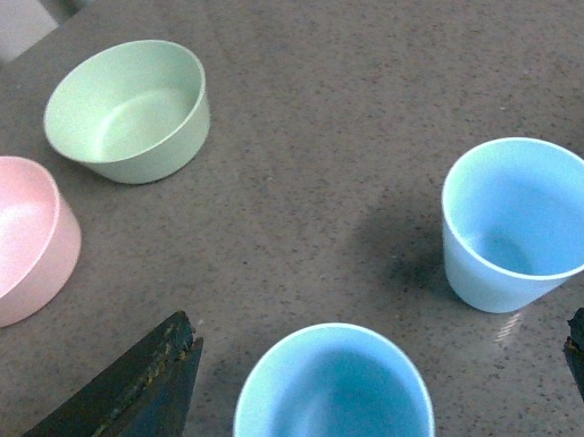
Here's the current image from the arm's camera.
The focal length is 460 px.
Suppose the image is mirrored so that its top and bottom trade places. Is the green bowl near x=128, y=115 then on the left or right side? left
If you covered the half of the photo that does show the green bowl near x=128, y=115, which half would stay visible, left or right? right
